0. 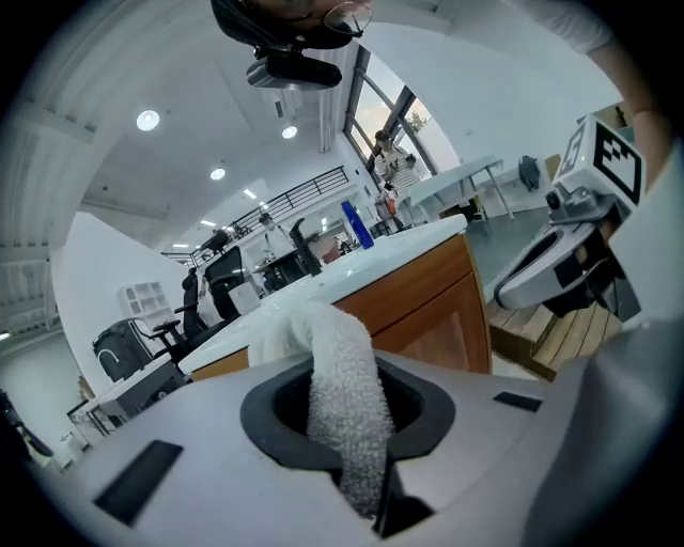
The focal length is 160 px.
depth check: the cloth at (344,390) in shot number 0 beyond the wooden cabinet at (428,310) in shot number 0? No
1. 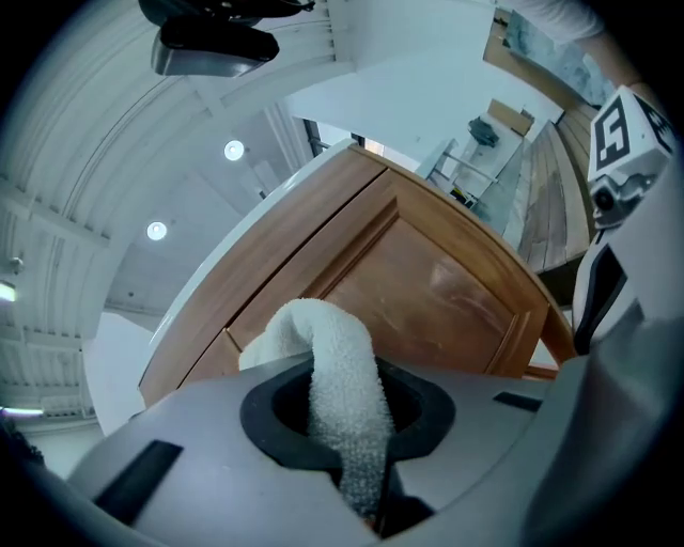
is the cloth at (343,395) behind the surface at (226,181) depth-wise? No
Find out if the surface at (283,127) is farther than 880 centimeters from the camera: No
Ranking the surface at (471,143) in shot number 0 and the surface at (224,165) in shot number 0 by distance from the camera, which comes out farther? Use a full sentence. Looking at the surface at (471,143) in shot number 0 and the surface at (224,165) in shot number 0, the one further back is the surface at (224,165) in shot number 0.
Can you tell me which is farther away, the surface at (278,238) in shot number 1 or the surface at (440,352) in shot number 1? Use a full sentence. In terms of distance to the camera, between the surface at (278,238) in shot number 1 and the surface at (440,352) in shot number 1 the larger belongs to the surface at (278,238) in shot number 1.
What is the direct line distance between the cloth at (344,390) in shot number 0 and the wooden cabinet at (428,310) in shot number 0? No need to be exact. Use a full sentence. The cloth at (344,390) in shot number 0 and the wooden cabinet at (428,310) in shot number 0 are 24 centimeters apart.
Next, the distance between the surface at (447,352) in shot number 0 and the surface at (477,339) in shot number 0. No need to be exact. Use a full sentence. The surface at (447,352) in shot number 0 and the surface at (477,339) in shot number 0 sit about 8 centimeters from each other.
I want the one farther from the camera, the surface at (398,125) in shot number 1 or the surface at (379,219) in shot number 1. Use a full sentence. From the camera's viewpoint, the farther of the surface at (398,125) in shot number 1 and the surface at (379,219) in shot number 1 is the surface at (398,125) in shot number 1.
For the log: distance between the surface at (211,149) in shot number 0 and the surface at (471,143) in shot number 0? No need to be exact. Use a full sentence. The surface at (211,149) in shot number 0 and the surface at (471,143) in shot number 0 sit about 711 centimeters from each other.
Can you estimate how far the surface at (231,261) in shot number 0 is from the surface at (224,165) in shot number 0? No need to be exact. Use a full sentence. Measured point to point, the surface at (224,165) in shot number 0 and the surface at (231,261) in shot number 0 are 633 centimeters apart.
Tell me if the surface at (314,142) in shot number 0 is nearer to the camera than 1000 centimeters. Yes
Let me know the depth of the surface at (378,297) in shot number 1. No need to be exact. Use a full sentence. Measured from the camera, the surface at (378,297) in shot number 1 is 16 centimeters away.
